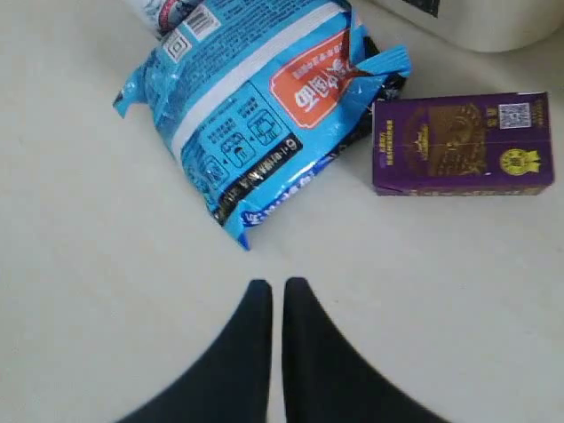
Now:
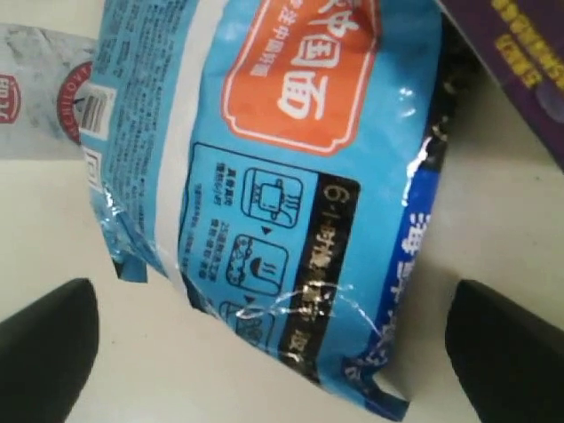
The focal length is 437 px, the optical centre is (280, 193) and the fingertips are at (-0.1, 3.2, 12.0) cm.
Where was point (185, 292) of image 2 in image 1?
[184, 140]
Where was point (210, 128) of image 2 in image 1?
[260, 80]
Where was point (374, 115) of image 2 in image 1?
[324, 126]
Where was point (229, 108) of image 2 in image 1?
[274, 80]
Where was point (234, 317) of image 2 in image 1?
[212, 165]
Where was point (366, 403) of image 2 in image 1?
[241, 234]
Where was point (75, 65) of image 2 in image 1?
out of view
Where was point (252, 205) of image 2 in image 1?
[254, 125]
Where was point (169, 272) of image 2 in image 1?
[181, 125]
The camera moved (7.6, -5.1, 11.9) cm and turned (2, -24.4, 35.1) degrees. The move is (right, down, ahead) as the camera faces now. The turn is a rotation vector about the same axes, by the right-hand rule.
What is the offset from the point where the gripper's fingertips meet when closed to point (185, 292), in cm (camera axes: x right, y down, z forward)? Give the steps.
Match in image 1: (184, 140)
Lens distortion: small
With the camera's turn undone = (184, 140) rotated by (-2, 24.4, -35.1) degrees = (353, 164)
Parallax in x = 353 − 185 = 168 px
Pixels from centre = 353 − 280 = 73 px
Depth = (focal length × move right − pixels from centre × move ahead) / parallax = (437 × 7.6 − 73 × 11.9) / 168 = (3321.2 − 868.7) / 168 = 2452.5 / 168 = 14.6 cm
Right of the camera = (x − centre x) × depth / focal length = (185 − 280) × 14.6 / 437 = -3.2 cm
Down from the camera = (y − centre y) × depth / focal length = (292 − 193) × 14.6 / 437 = 3.3 cm
From the fingertips = (right, down, depth) − fingertips = (-3.2, 3.3, 14.6) − (-0.1, 3.2, 12.0) = (-3.1, 0.1, 2.6) cm
Would the fingertips close on that exact spot? no
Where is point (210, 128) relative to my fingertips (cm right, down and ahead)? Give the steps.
Match in image 1: (260, 80)
Lens distortion: small
With the camera's turn undone = (260, 80) rotated by (-2, 24.4, -35.1) degrees = (380, 67)
Parallax in x = 380 − 210 = 170 px
Pixels from centre = 380 − 280 = 100 px
Depth = (focal length × move right − pixels from centre × move ahead) / parallax = (437 × 7.6 − 100 × 11.9) / 170 = (3321.2 − 1190) / 170 = 2131.2 / 170 = 12.5 cm
Right of the camera = (x − centre x) × depth / focal length = (210 − 280) × 12.5 / 437 = -2.0 cm
Down from the camera = (y − centre y) × depth / focal length = (128 − 193) × 12.5 / 437 = -1.9 cm
From the fingertips = (right, down, depth) − fingertips = (-2.0, -1.9, 12.5) − (-0.1, 3.2, 12.0) = (-1.9, -5.1, 0.5) cm
Would the fingertips close on that exact spot? no
